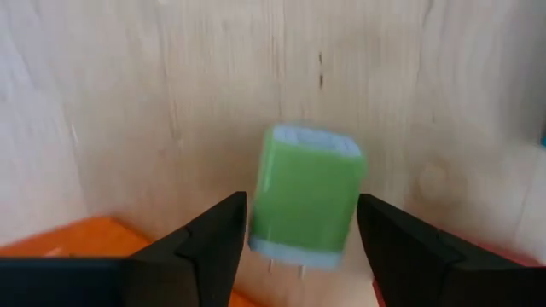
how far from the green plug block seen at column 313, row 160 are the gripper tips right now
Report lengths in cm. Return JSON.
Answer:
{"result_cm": 2.8}
